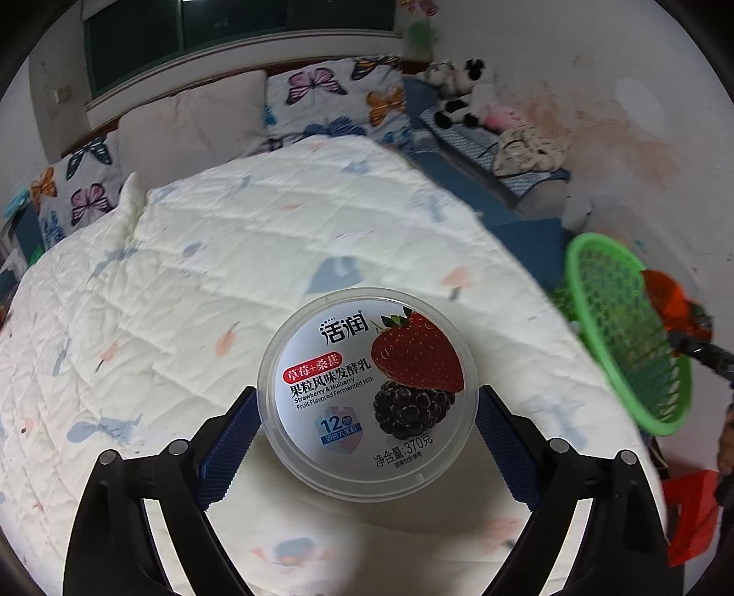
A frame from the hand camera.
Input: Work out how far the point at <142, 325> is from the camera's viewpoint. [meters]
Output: Close to 0.181 meters.
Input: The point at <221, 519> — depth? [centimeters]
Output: I'd say 11.0 centimeters.
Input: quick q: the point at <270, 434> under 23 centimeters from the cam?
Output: Yes.
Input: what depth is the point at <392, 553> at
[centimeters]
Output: Roughly 10.7 centimeters.
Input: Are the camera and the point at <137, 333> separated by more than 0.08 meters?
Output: Yes.
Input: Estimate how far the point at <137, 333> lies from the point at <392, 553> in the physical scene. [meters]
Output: About 0.240 meters apart.
